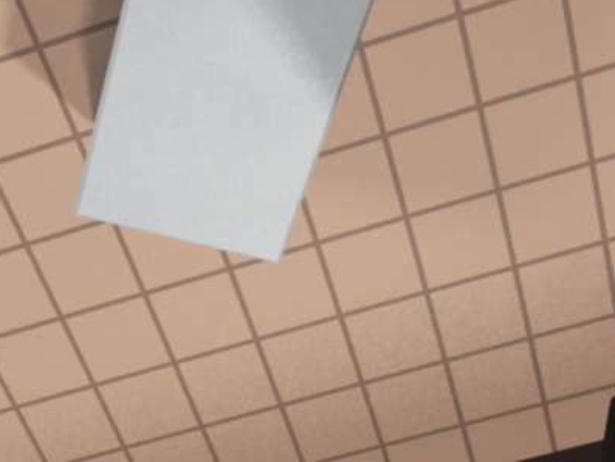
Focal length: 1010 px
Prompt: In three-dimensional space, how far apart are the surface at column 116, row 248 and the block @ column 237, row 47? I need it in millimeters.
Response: About 76 mm.

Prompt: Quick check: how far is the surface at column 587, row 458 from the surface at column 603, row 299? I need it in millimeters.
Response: About 248 mm.

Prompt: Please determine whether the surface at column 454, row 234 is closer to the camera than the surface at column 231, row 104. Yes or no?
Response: No.

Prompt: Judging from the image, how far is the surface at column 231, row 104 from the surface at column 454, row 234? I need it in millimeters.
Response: About 80 mm.

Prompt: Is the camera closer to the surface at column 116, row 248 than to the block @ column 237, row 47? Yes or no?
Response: No.

